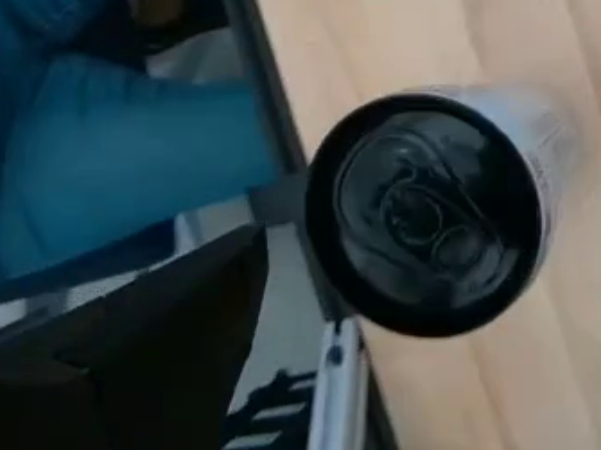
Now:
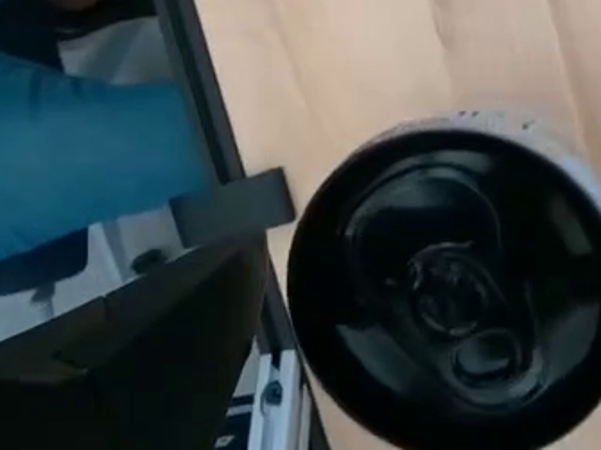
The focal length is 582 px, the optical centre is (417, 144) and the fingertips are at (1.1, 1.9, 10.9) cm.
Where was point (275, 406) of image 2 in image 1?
[337, 365]
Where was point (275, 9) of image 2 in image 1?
[329, 20]
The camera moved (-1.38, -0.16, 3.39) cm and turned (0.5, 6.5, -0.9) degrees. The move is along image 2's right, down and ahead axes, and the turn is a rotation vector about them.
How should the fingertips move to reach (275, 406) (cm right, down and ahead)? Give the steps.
In image 1: (337, 365)
Lens distortion: small
Corrected for the turn = (337, 365) rotated by (-0.5, -6.5, 0.9) degrees = (264, 374)
Disparity in y = 374 - 406 = -32 px
Pixels from centre = 374 - 144 = 230 px
Depth = (focal length * move down - pixels from centre * move ahead) / disparity = (582 * (-0.16) - 230 * 3.39) / (-32) = (-93.12 - 779.7) / (-32) = -872.82 / (-32) = 27.3 cm
Right of the camera = (x - centre x) * depth / focal length = (275 - 417) * 27.3 / 582 = -6.7 cm
Down from the camera = (y - centre y) * depth / focal length = (406 - 144) * 27.3 / 582 = 12.3 cm
Offset = (right, down, depth) - fingertips = (-6.7, 12.3, 27.3) - (1.1, 1.9, 10.9) = (-7.8, 10.4, 16.4) cm
Between the fingers? no
